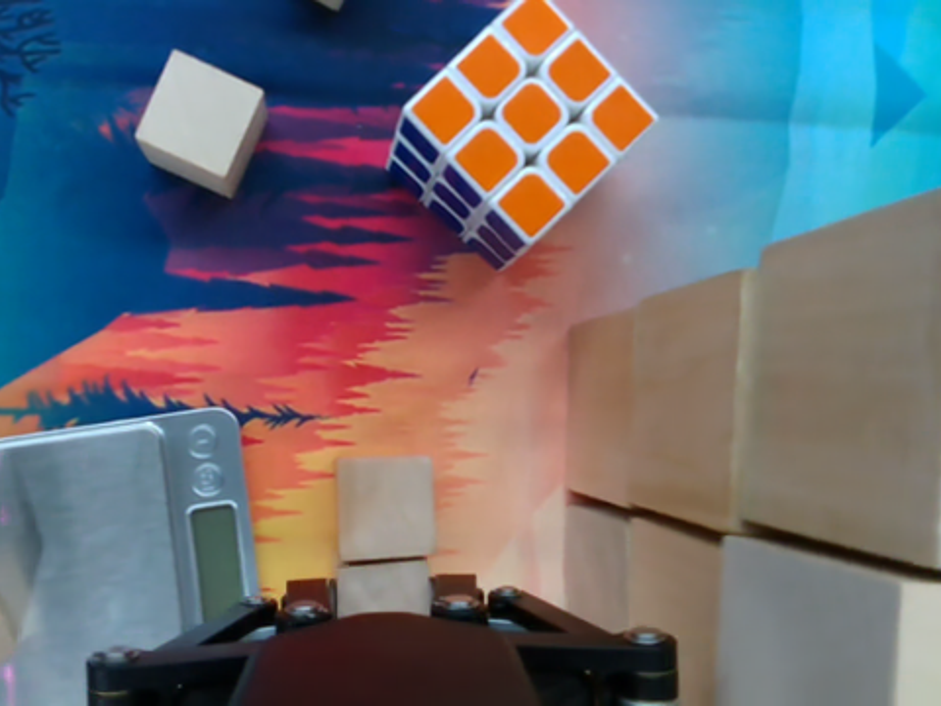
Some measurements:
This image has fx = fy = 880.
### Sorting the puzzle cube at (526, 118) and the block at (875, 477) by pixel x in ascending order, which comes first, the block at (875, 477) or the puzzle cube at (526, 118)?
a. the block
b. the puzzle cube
b.

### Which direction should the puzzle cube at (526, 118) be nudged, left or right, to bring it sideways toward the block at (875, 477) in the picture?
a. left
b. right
b.

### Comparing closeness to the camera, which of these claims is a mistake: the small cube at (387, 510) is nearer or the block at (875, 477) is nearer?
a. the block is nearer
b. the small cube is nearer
b.

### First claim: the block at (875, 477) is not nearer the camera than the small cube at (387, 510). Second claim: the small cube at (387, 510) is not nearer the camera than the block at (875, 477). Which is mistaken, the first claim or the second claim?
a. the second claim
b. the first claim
b.

